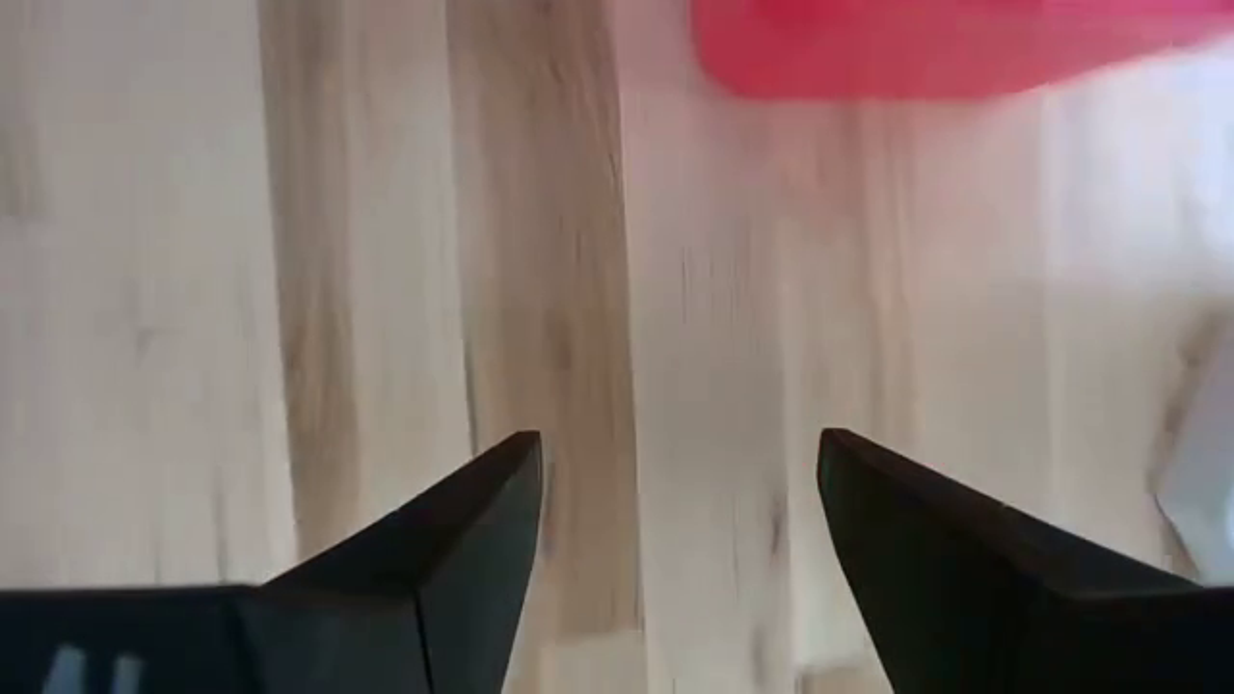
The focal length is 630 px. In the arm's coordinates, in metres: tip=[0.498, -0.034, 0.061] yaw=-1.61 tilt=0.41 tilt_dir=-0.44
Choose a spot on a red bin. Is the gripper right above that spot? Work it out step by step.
Red bin: pixel (785, 49)
Spot straight below the gripper: (632, 421)
Gap right in the picture ≈ 0.039 m
Gap up in the picture ≈ 0.100 m
Picture right, in the arm's axes = (cos(yaw), sin(yaw)) = (cos(-1.61), sin(-1.61)) = (-0.039, -0.999)
Picture up, in the arm's axes = (-sin(yaw), cos(yaw)) = (0.999, -0.039)
Move = gap right × picture right + gap up × picture up = 0.039 × (-0.039, -0.999) + 0.100 × (0.999, -0.039) = (0.098, -0.043) m
New position = tip + move = (0.498, -0.034) + (0.098, -0.043) = (0.596, -0.077) m
Distance to move = √(0.098² + (-0.043)²) = 0.107 m
Lined up (within 0.02 m)? 0.107 ≥ 0.02, so no
